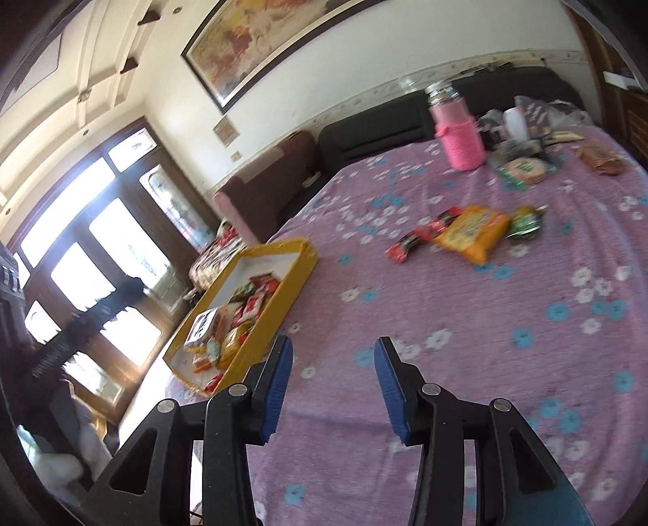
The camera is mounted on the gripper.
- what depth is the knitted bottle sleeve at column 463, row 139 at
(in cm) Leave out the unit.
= 37.2
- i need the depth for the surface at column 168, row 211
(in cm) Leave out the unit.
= 274.4
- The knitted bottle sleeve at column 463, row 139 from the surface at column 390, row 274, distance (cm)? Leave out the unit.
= 31.5
